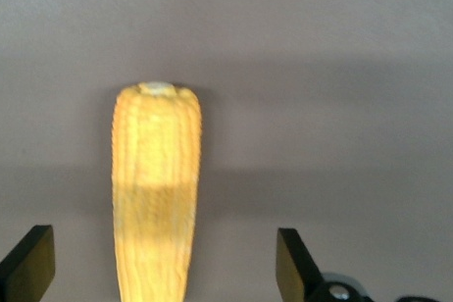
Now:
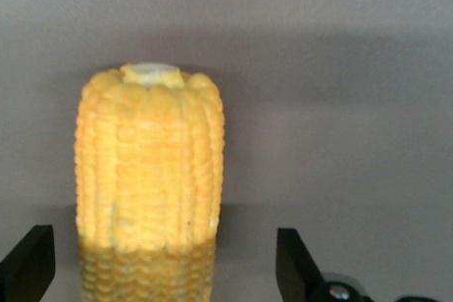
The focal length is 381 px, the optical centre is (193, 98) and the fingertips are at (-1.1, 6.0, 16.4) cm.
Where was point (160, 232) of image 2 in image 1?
[162, 179]
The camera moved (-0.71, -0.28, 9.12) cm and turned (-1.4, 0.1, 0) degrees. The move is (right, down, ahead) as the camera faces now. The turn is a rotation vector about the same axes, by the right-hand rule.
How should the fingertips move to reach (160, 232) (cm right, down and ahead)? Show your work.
Match in image 1: (162, 179)
Lens distortion: small
With the camera's turn undone = (162, 179) rotated by (1.4, -0.1, 0) degrees = (161, 169)
Disparity in y = 169 - 232 = -63 px
Pixels from centre = 169 - 98 = 71 px
Depth = (focal length * move down - pixels from centre * move ahead) / disparity = (381 * (-0.28) - 71 * 9.12) / (-63) = (-106.68 - 647.52) / (-63) = -754.2 / (-63) = 12.0 cm
Right of the camera = (x - centre x) * depth / focal length = (160 - 193) * 12.0 / 381 = -1.0 cm
Down from the camera = (y - centre y) * depth / focal length = (232 - 98) * 12.0 / 381 = 4.2 cm
From the fingertips = (right, down, depth) - fingertips = (-1.0, 4.2, 12.0) - (-1.1, 6.0, 16.4) = (0.1, -1.8, -4.4) cm
Would closing now pinch that exact spot? no
